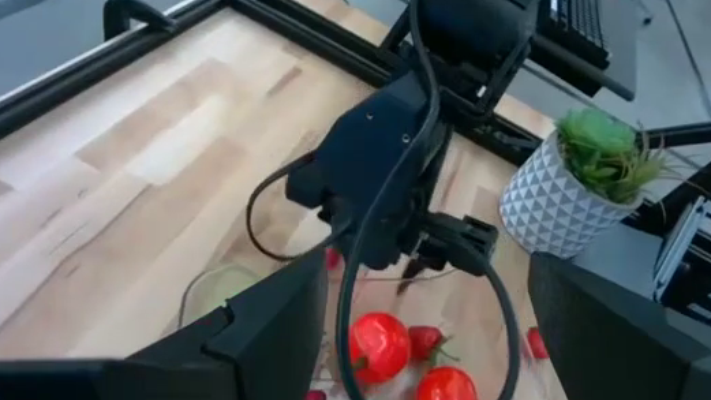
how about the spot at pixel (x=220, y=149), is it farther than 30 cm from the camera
yes

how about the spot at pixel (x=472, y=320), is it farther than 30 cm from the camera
yes

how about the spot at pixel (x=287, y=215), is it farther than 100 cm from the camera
no

